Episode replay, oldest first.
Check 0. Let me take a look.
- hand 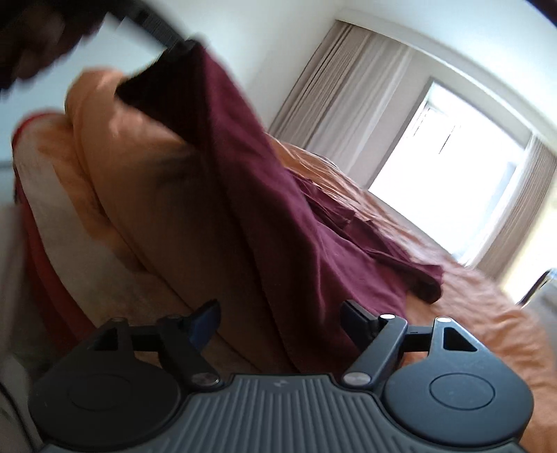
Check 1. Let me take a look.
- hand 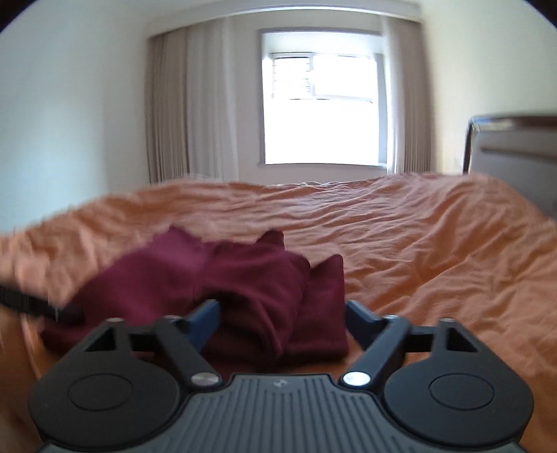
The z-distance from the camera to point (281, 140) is 9.4 feet.
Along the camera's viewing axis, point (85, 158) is 5.4 feet out.
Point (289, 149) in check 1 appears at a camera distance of 9.4 feet.
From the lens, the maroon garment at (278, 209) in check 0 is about 0.5 feet away.
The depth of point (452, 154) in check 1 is 6.0 feet.
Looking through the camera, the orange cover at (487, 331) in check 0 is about 1.3 feet away.
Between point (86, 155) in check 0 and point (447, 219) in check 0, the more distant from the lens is point (447, 219) in check 0.
